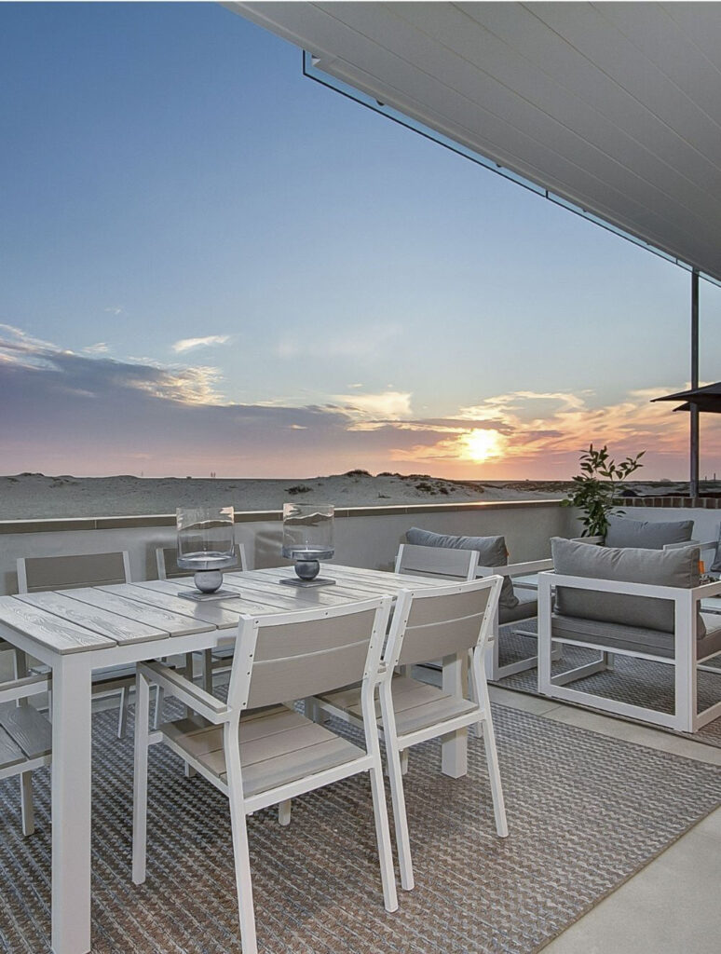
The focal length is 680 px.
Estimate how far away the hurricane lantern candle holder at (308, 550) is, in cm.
262.1
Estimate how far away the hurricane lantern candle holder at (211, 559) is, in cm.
234.0
